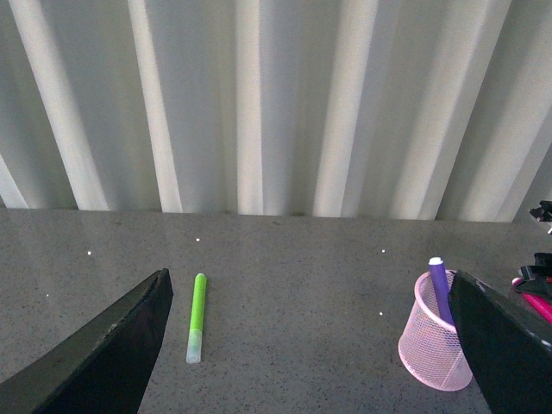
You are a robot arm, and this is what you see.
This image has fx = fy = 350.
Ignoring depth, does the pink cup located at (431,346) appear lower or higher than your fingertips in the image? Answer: In the image, the pink cup located at (431,346) appears lower than the fingertips.
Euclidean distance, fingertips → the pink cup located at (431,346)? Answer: About 12 in straight-line.
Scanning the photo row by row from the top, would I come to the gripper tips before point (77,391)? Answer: Yes.
